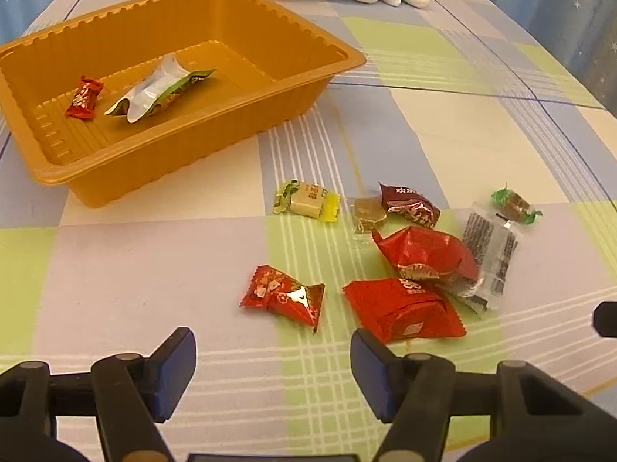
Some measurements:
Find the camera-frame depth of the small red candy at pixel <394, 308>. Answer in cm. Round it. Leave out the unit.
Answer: 24
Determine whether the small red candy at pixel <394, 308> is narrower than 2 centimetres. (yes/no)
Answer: no
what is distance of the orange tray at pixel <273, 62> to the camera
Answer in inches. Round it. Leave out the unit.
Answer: 16
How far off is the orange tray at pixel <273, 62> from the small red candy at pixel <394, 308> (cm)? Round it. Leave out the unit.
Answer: 28
